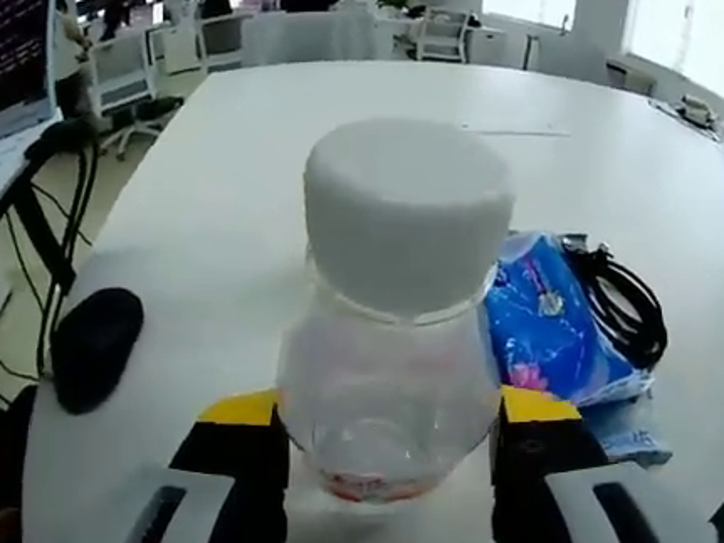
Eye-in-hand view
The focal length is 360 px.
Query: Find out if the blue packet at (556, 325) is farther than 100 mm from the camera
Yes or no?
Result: Yes
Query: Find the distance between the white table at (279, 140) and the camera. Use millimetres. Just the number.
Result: 463
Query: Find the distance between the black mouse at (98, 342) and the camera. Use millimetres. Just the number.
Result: 191
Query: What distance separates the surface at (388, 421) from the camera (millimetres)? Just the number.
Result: 76
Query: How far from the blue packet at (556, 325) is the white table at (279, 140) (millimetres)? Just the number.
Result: 417
